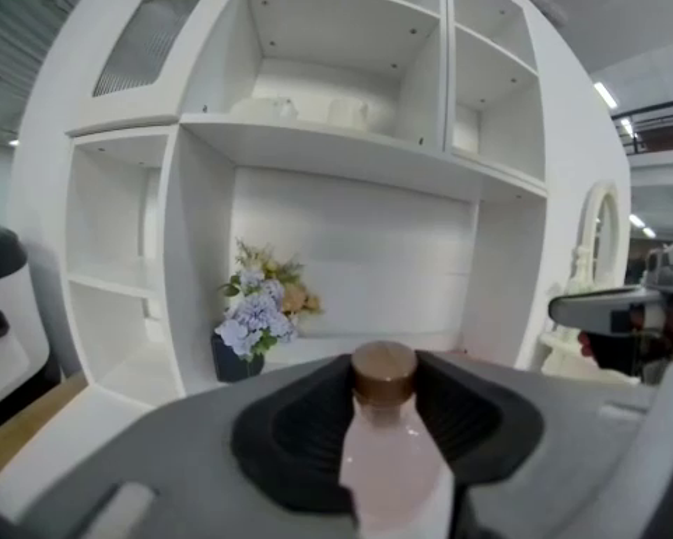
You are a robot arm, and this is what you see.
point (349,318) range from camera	22.9 in
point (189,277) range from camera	14.1 in
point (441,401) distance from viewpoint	3.2 in
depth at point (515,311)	15.6 in
